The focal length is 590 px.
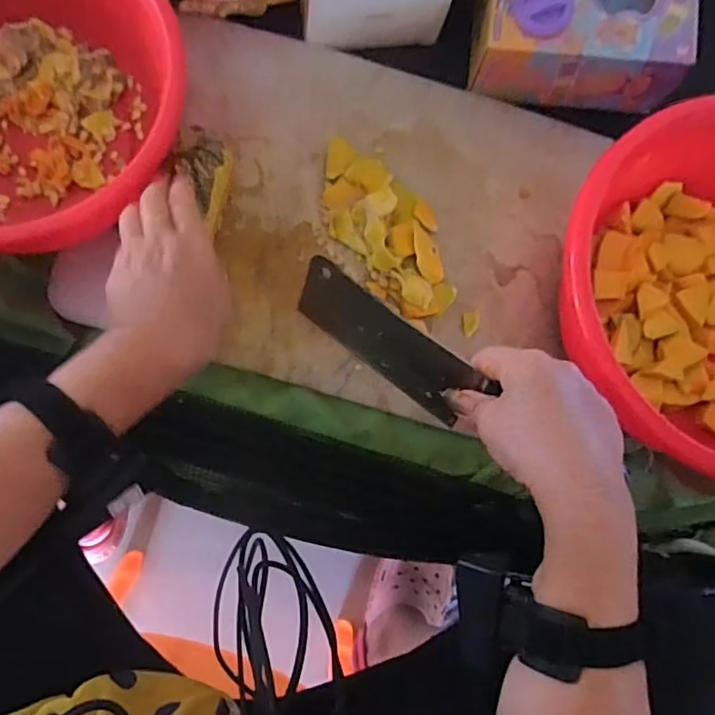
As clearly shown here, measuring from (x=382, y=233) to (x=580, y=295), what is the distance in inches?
6.57

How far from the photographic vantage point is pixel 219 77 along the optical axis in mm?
569

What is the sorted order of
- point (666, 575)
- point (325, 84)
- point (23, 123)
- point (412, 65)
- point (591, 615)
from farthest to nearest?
point (412, 65) → point (325, 84) → point (23, 123) → point (666, 575) → point (591, 615)

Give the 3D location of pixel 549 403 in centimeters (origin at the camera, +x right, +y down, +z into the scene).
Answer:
(11.0, 3.0, 35.8)

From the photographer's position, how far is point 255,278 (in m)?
0.525

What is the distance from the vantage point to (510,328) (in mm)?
548

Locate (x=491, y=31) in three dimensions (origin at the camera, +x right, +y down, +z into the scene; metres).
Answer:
(0.110, -0.276, 0.572)

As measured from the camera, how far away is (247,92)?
22.50 inches

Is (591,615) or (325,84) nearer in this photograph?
(591,615)

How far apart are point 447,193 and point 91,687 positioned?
0.495m

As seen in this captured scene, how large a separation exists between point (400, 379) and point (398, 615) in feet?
1.116

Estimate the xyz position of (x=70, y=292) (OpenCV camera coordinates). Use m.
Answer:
(-0.252, -0.055, 0.501)

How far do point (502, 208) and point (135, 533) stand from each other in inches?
23.34

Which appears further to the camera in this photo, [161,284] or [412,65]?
[412,65]

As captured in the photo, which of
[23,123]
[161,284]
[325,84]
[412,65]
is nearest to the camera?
[161,284]

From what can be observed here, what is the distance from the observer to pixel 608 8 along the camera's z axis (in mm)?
578

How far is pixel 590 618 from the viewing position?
315mm

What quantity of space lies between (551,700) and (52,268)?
497mm

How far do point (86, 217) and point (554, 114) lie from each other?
0.471m

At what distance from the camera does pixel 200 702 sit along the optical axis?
358 millimetres

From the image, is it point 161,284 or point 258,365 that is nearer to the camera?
point 161,284

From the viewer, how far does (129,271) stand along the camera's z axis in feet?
1.286

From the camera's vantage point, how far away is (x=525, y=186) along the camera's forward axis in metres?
0.586
